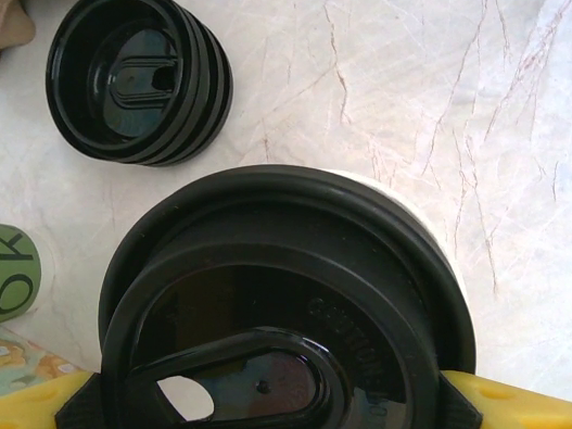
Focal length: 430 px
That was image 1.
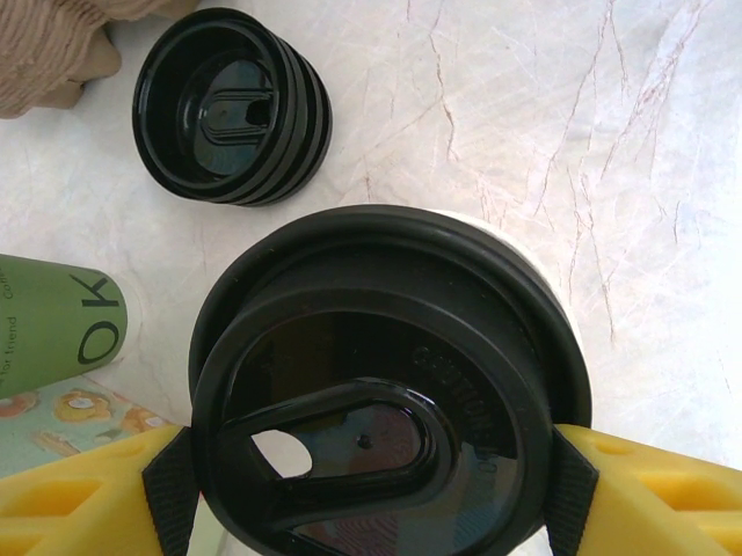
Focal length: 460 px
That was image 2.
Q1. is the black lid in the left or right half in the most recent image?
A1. left

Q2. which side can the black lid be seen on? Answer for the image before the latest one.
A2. left

